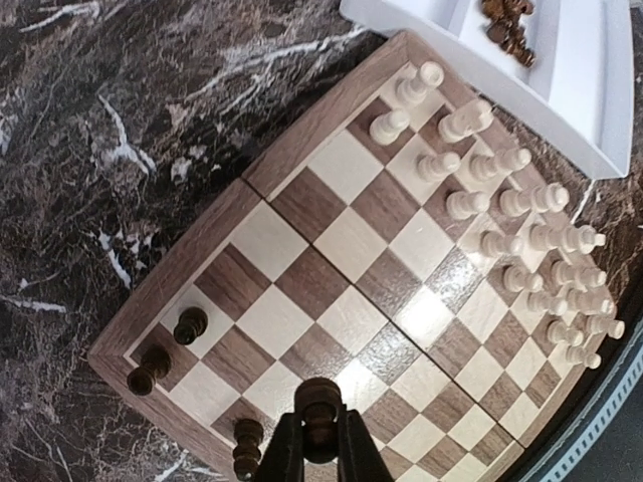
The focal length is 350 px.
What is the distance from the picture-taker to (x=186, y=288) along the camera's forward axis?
0.566 ft

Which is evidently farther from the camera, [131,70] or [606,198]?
[606,198]

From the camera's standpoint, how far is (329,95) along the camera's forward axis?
17.9 centimetres

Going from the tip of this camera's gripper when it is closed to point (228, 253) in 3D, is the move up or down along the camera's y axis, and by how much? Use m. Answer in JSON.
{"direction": "up", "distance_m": 0.048}

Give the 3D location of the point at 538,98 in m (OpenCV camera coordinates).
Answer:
(0.152, -0.097, 0.184)

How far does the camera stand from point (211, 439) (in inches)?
6.94

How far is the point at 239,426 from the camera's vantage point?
175 mm

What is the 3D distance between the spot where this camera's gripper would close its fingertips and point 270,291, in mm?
93

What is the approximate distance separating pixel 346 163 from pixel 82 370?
0.218 m

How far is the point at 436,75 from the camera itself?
0.156 m

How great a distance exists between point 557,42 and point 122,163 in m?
0.333

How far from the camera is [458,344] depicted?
0.629 ft

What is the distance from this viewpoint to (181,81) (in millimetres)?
193

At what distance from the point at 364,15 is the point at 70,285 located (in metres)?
0.263

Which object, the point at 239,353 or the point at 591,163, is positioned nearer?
the point at 239,353

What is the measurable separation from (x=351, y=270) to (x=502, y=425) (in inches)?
6.54

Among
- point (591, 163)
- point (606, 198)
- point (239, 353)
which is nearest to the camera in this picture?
point (239, 353)

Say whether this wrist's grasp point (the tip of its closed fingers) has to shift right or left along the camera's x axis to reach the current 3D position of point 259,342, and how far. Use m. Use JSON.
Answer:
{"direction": "left", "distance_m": 0.031}

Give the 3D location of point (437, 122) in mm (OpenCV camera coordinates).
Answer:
(74, -71, 188)

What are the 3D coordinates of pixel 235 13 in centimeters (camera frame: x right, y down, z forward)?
(-5.3, -15.6, 19.6)

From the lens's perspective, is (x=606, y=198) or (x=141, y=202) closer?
(x=141, y=202)

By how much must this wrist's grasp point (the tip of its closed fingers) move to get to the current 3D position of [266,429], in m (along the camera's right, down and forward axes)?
(-0.029, 0.055, 0.087)

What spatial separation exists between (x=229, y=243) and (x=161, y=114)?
0.098m

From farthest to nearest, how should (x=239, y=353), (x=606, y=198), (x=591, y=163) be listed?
(x=606, y=198), (x=591, y=163), (x=239, y=353)

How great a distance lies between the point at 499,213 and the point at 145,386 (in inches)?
8.74

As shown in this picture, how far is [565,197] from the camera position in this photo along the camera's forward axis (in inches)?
5.78

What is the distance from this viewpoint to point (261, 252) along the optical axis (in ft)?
0.580
